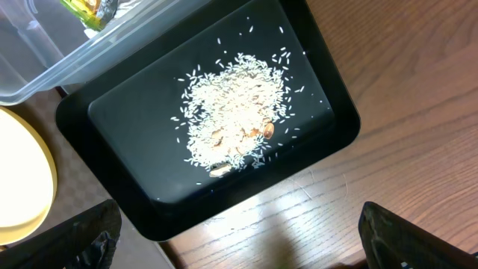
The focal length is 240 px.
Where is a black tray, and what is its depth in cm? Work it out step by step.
Location: (116, 126)
Edges: (165, 33), (250, 195)
Span in pixels = √((250 − 165)² + (195 − 33)²) = 183 px
True span ≈ 19.8 cm
Depth = focal length × true span ÷ span in pixels = 240 × 19.8 ÷ 183 = 26.0 cm
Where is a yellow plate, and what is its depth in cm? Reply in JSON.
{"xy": [27, 164], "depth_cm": 29.3}
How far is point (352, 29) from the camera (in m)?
0.259
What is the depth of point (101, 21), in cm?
22.0
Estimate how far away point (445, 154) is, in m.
0.295
